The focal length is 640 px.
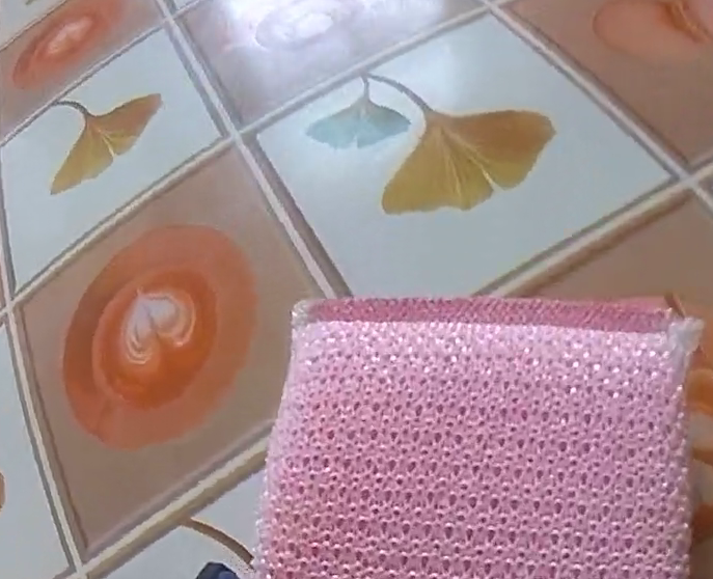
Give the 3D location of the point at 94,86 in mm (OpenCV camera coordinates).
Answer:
(-112, -88, 245)

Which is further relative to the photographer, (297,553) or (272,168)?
(272,168)

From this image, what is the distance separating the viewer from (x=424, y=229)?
6.54 inches

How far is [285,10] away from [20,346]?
153mm

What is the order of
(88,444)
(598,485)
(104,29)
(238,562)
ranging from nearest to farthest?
1. (598,485)
2. (238,562)
3. (88,444)
4. (104,29)

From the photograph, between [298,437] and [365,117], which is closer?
[298,437]

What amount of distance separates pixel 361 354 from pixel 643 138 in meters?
0.105

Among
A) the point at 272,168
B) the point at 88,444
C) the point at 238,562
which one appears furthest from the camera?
the point at 272,168

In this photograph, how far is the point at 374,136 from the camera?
0.187m

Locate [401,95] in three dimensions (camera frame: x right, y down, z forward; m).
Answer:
(0.012, -0.061, 0.193)

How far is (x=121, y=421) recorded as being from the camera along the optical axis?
16.4 centimetres

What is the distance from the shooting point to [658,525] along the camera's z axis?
0.090 m

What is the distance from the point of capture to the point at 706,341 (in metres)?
0.132

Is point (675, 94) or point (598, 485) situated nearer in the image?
point (598, 485)

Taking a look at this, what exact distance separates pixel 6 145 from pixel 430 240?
200 millimetres

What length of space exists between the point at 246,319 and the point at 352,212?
0.133 ft

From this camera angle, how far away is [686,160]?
157 millimetres

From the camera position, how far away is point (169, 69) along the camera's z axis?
23.4 centimetres

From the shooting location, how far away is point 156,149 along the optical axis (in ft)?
0.694

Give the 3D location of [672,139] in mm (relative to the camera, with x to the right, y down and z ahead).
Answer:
(86, -46, 162)

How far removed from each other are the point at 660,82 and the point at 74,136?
0.210m

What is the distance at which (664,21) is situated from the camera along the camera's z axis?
18.6 cm

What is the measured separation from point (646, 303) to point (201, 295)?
0.384 feet
